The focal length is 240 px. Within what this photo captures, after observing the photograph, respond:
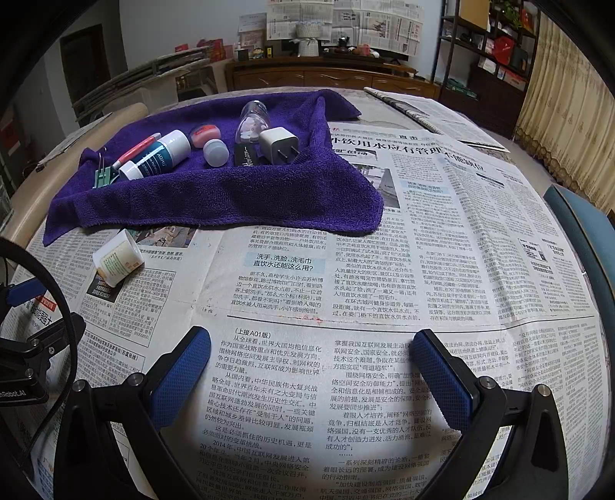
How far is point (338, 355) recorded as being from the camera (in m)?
0.11

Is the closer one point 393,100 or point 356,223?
point 356,223

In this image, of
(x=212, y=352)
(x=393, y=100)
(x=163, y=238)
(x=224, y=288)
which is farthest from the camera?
(x=393, y=100)

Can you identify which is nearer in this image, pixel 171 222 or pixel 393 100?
pixel 171 222

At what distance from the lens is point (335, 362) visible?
10.7 cm

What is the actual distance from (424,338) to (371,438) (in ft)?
0.17

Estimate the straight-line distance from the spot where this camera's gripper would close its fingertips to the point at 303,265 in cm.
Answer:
3.7

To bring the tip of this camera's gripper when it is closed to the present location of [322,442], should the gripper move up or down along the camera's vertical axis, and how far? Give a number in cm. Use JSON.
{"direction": "down", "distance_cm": 4.4}

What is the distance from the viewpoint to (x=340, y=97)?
253mm

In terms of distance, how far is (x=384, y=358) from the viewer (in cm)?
10.8

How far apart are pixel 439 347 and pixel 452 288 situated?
0.198 feet

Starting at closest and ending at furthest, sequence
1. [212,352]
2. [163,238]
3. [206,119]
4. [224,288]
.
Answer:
[212,352] → [224,288] → [163,238] → [206,119]

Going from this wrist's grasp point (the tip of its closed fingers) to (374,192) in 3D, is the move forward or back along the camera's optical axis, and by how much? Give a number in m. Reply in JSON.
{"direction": "forward", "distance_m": 0.028}

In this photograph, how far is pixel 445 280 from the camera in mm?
134

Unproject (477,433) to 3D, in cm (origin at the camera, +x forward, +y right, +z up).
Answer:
(3.9, 4.5, -4.6)

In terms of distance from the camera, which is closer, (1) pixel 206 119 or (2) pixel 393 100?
(1) pixel 206 119

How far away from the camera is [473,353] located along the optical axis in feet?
0.34

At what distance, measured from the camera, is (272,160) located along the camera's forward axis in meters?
0.19

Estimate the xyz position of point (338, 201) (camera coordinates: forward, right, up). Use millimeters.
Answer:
(155, 18, 41)

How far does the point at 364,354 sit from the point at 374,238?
7.7cm

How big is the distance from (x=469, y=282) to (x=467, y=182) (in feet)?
0.43

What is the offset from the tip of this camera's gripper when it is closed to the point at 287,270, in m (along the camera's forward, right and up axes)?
(0.009, -0.015, 0.032)

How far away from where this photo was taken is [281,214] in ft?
0.51

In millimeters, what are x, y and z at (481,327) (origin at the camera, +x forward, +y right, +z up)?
(114, 103, -39)

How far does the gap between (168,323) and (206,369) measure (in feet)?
0.12

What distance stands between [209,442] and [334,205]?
15.7 cm

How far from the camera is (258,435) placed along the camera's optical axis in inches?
3.34
